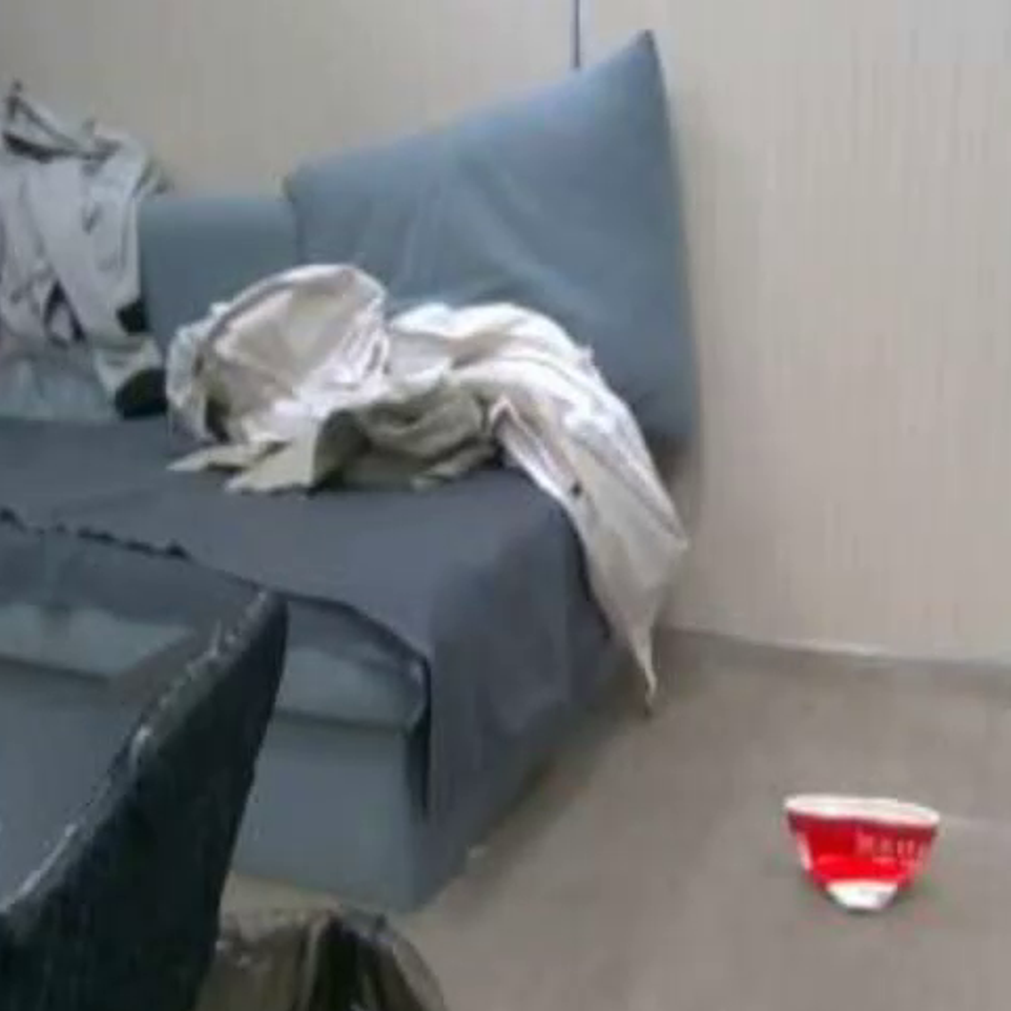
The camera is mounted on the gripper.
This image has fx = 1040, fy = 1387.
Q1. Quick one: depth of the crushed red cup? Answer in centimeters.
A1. about 109.3 centimetres

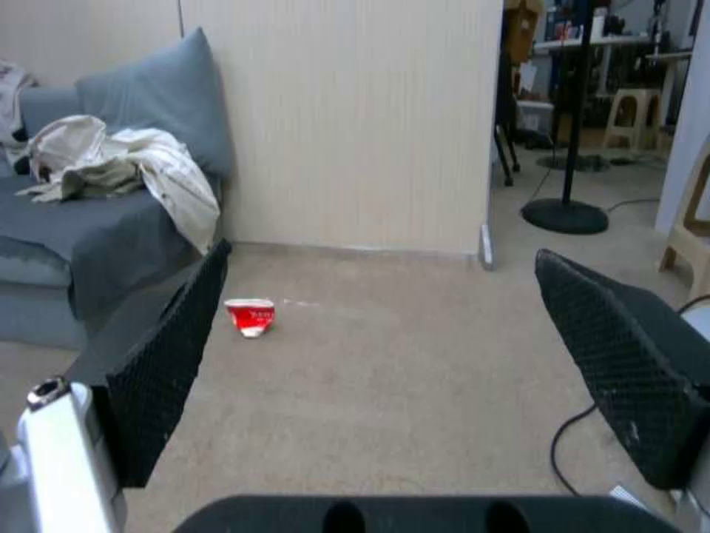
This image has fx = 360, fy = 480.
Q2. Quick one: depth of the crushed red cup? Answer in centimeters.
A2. about 110.5 centimetres

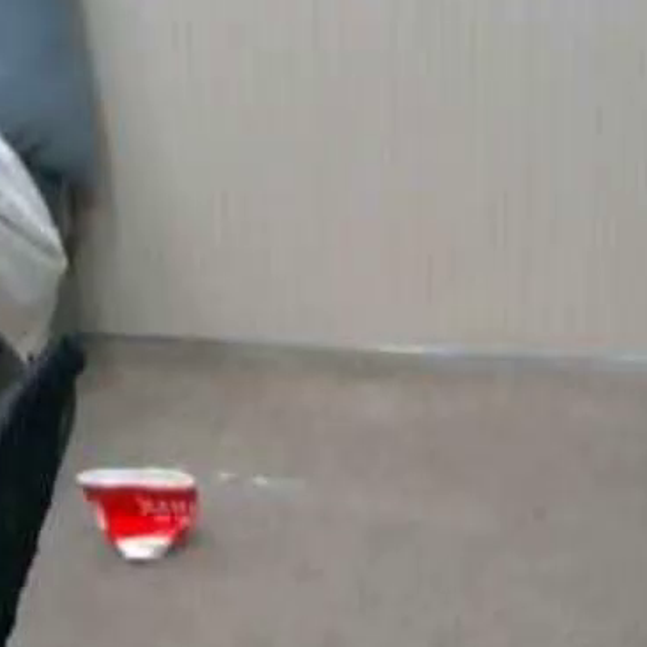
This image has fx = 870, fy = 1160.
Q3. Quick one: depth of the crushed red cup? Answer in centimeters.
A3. about 109.9 centimetres

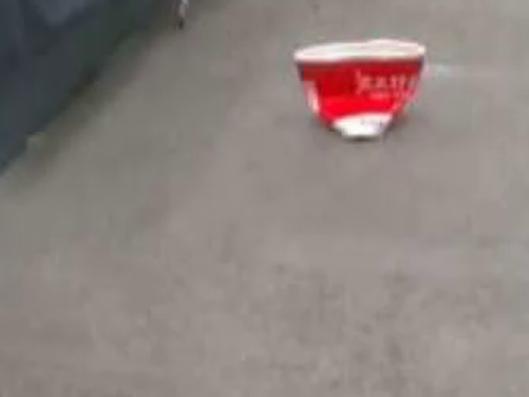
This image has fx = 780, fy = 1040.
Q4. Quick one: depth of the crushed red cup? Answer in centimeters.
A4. about 96.1 centimetres

